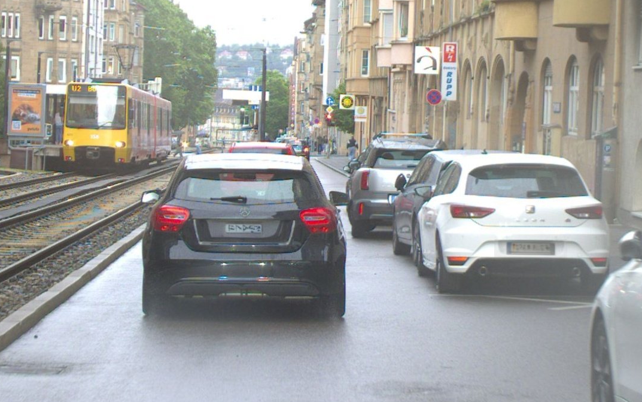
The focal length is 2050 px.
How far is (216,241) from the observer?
1684cm

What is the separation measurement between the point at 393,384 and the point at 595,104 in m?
31.2

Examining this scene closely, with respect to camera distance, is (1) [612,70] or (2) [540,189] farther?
(1) [612,70]

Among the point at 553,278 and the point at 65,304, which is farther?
the point at 553,278

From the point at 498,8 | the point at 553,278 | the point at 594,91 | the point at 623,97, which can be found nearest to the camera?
the point at 553,278

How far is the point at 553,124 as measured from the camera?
162ft

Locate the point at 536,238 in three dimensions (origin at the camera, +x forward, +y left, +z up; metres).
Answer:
(20.47, -2.15, -0.37)

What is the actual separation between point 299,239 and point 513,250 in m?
4.09

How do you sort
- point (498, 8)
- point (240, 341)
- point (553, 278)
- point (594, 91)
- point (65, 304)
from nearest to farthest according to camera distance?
point (240, 341) < point (65, 304) < point (553, 278) < point (594, 91) < point (498, 8)

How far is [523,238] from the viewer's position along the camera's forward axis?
20.4 meters

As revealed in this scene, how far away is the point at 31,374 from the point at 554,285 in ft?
32.7

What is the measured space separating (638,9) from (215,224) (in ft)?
71.1

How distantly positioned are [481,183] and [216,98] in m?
4.83

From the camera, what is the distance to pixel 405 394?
509 inches

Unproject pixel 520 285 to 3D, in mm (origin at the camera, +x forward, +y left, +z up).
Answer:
(22205, -2154, -907)

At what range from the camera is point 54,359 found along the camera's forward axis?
14.2 meters

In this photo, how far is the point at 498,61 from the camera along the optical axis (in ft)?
202

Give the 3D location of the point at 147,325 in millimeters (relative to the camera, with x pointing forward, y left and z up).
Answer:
(16999, 1439, -1022)

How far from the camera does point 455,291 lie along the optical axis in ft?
68.8

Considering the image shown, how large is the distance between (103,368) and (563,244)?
7676mm

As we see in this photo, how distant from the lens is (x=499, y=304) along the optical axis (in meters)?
20.4

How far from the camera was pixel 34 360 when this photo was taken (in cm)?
1417
